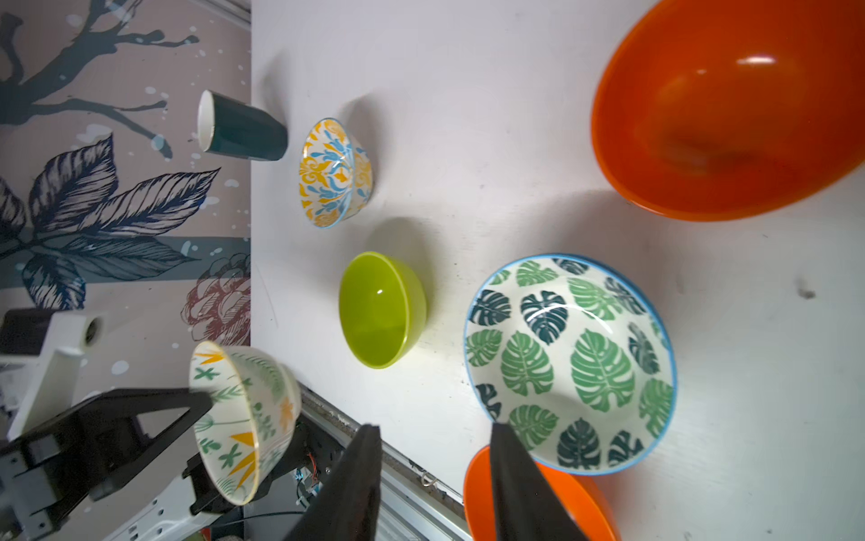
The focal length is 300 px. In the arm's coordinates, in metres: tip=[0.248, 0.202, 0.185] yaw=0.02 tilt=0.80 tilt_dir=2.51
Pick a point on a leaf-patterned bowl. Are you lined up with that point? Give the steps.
Leaf-patterned bowl: pixel (571, 361)
Spot straight below the gripper: (574, 342)
Error right in the image: about -0.002 m
Error up in the image: about -0.013 m
Image right, in the arm's axes = (cos(yaw), sin(yaw)) = (cos(0.02), sin(0.02)) = (1.000, 0.020)
Image up, in the arm's axes = (-sin(yaw), cos(yaw)) = (-0.020, 1.000)
Move = error right * image right + error up * image up = -0.002 * (1.000, 0.020) + (-0.013) * (-0.020, 1.000) = (-0.002, -0.013) m
New position = tip + move = (0.248, 0.202) + (-0.002, -0.013) = (0.246, 0.189) m
Length of the move = sqrt((-0.002)^2 + (-0.013)^2) = 0.013 m
Lined up (within 0.02 m)? 0.013 < 0.02, so yes
